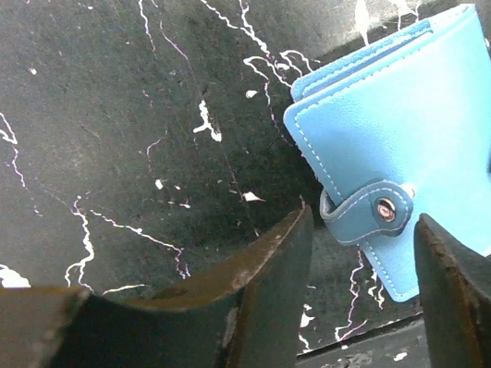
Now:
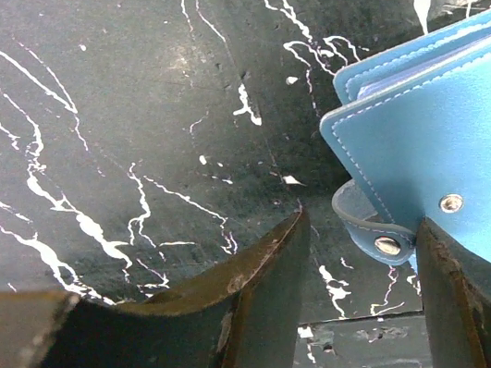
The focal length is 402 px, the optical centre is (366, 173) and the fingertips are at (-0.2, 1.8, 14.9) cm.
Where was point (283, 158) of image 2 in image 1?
[243, 174]
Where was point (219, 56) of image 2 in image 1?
[181, 74]
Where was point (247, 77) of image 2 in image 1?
[208, 93]
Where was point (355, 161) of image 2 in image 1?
[316, 153]
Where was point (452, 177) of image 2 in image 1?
[404, 165]
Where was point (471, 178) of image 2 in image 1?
[421, 165]
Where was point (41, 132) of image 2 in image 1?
out of view
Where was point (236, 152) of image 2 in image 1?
[195, 172]
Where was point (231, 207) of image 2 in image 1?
[188, 235]
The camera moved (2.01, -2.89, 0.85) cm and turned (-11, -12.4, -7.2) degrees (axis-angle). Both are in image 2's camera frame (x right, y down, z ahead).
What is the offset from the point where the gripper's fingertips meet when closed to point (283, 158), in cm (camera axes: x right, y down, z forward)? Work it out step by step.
In image 1: (243, 174)
Lens distortion: small
Corrected for the turn = (243, 174) rotated by (11, 12.4, 7.2) degrees = (338, 88)
Parallax in y = 88 - 158 = -70 px
Pixels from centre = 88 - 173 = -85 px
Depth = (focal length × move down - pixels from centre × move ahead) / parallax = (402 × (-2.89) - (-85) × 0.85) / (-70) = (-1161.78 - (-72.25)) / (-70) = -1089.53 / (-70) = 15.6 cm
Right of the camera = (x - centre x) × depth / focal length = (283 - 366) × 15.6 / 402 = -3.2 cm
Down from the camera = (y - centre y) × depth / focal length = (158 - 173) × 15.6 / 402 = -0.6 cm
Offset = (right, down, depth) - fingertips = (-3.2, -0.6, 15.6) - (-0.2, 1.8, 14.9) = (-3.0, -2.4, 0.7) cm
If I closed now, would that point be between the fingertips? no
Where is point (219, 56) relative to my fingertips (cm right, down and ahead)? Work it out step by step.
In image 1: (181, 74)
Lens distortion: small
Corrected for the turn = (181, 74) rotated by (11, 12.4, 7.2) degrees = (287, -20)
Parallax in y = -20 - 56 = -76 px
Pixels from centre = -20 - 173 = -193 px
Depth = (focal length × move down - pixels from centre × move ahead) / parallax = (402 × (-2.89) - (-193) × 0.85) / (-76) = (-1161.78 - (-164.05)) / (-76) = -997.73 / (-76) = 13.1 cm
Right of the camera = (x - centre x) × depth / focal length = (219 - 366) × 13.1 / 402 = -4.8 cm
Down from the camera = (y - centre y) × depth / focal length = (56 - 173) × 13.1 / 402 = -3.8 cm
Offset = (right, down, depth) - fingertips = (-4.8, -3.8, 13.1) - (-0.2, 1.8, 14.9) = (-4.6, -5.6, -1.8) cm
If I closed now, would that point be between the fingertips? no
